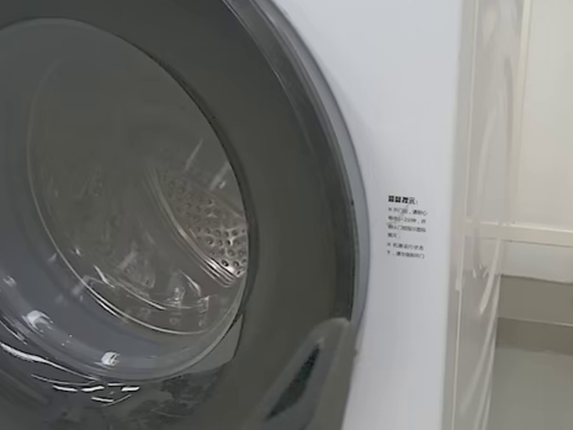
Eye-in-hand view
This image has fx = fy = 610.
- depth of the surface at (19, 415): 24.4 inches
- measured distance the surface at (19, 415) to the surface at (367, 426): 13.0 inches
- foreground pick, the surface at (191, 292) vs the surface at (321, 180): The surface at (321, 180)
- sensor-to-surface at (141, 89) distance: 21.3 inches
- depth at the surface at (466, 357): 22.4 inches
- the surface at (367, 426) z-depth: 19.7 inches
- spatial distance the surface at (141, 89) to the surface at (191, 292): 7.0 inches
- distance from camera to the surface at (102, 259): 24.9 inches
